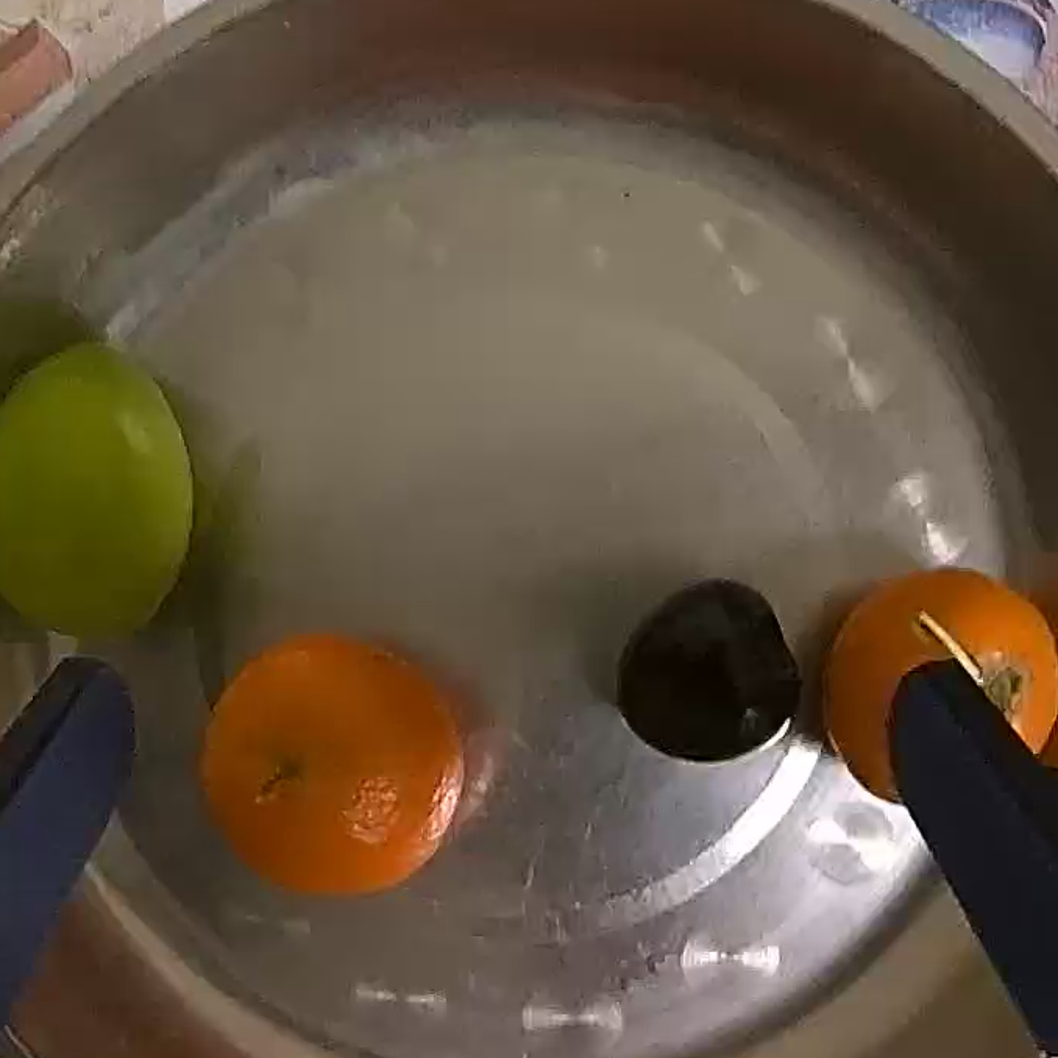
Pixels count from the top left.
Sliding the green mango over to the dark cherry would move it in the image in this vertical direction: down.
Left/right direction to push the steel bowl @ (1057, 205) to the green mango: left.
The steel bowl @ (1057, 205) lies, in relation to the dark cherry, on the right side of it in the image.
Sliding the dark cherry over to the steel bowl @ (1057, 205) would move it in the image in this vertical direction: up.
